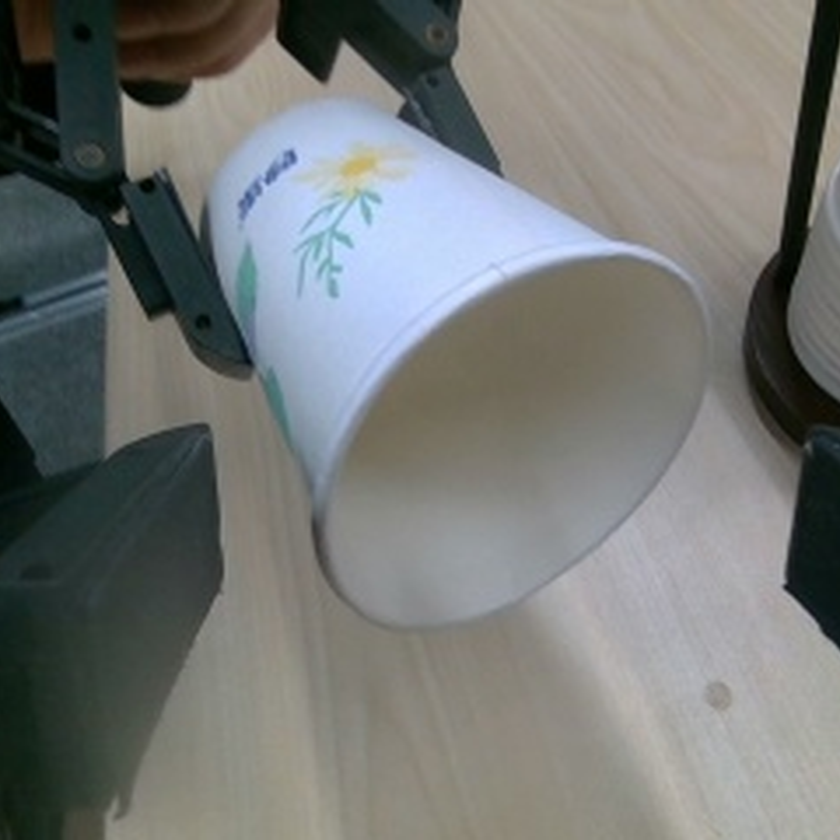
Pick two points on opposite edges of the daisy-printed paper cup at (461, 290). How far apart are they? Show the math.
Actual size: about 8.1 cm
Edge pixels: (403, 125), (560, 571)
Size in pixels = sqrt((560 - 403)^2 + (571 - 125)^2) = 473 px
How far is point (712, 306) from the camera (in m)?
0.243
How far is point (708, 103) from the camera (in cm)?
30.2
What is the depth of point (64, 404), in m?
1.211
